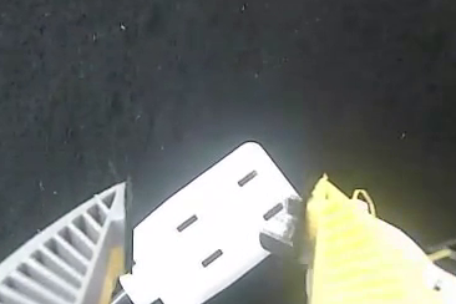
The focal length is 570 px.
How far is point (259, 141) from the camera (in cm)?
18.7
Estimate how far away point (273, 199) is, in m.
0.164
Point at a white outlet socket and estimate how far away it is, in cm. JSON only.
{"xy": [203, 248], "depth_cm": 16.0}
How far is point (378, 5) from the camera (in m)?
0.203
